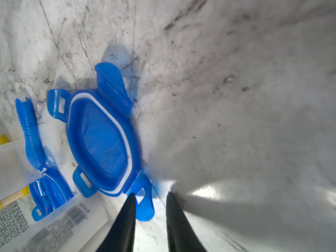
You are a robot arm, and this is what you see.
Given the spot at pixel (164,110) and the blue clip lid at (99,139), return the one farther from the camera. the blue clip lid at (99,139)
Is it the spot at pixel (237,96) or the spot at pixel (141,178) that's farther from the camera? the spot at pixel (141,178)
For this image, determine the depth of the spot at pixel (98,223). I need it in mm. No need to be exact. around 139mm
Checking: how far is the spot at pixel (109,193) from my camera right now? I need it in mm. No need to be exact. around 117mm
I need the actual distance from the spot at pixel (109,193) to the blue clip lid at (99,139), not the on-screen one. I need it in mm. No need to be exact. around 44mm
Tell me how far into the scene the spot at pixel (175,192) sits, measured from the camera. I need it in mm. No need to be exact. around 97mm
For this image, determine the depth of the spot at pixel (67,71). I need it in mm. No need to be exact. around 115mm
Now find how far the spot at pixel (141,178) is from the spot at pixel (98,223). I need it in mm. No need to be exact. around 86mm
